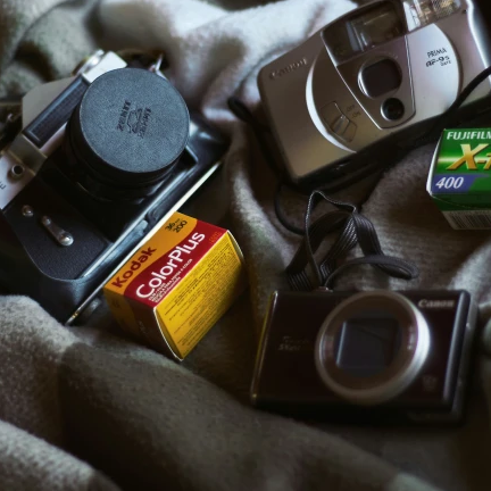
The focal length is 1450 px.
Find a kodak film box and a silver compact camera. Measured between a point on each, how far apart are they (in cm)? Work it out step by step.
Kodak film box: pixel (176, 284), depth ≈ 64.9 cm
Silver compact camera: pixel (376, 81), depth ≈ 69.4 cm
Gap across the image ≈ 13.2 cm
Depth gap = 69.4 - 64.9 = 4.5 cm
Distance = √(gap across the image² + depth gap²) = √(13.2² + 4.5²) = 13.9 cm
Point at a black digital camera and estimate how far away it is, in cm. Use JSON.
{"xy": [367, 356], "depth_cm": 60.2}
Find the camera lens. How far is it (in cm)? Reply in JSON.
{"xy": [126, 133], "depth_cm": 67.9}
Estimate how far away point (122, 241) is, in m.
0.690
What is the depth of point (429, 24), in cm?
69.2
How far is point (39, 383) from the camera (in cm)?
64.6
